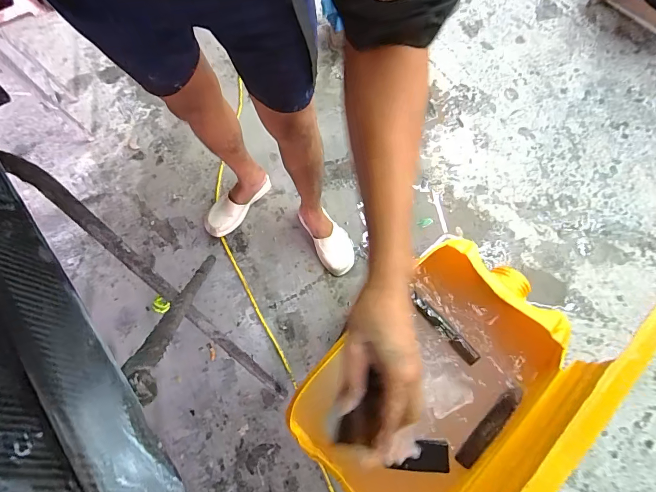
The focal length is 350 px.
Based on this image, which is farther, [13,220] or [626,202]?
[626,202]

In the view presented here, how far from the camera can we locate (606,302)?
1.022m

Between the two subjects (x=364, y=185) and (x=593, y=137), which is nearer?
(x=364, y=185)

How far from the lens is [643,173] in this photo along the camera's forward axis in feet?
3.760

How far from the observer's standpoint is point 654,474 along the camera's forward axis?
88.6 centimetres

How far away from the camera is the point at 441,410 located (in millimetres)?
481

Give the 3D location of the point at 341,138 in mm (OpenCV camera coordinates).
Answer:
(52, -410, 1345)

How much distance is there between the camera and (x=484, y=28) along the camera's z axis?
4.654ft

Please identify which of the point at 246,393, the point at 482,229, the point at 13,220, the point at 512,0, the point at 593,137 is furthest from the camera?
the point at 512,0

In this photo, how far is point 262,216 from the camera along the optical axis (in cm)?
117.7

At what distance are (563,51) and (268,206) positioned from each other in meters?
1.281

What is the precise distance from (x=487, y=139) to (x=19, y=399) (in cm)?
133.6

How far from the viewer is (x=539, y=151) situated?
1199mm

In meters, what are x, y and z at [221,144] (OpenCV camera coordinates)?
(-0.267, -0.254, 0.877)

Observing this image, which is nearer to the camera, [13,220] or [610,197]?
[13,220]

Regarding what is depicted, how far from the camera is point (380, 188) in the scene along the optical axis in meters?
0.331

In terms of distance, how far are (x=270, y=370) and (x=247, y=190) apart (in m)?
0.550

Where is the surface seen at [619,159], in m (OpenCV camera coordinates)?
(0.972, -0.287, 1.174)

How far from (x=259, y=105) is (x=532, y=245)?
3.005 ft

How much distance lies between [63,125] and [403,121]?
1.479 meters

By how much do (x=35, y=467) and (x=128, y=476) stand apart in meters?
0.058

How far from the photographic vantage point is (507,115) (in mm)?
1261

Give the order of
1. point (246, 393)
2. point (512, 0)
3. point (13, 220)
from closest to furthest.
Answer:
point (13, 220) → point (246, 393) → point (512, 0)
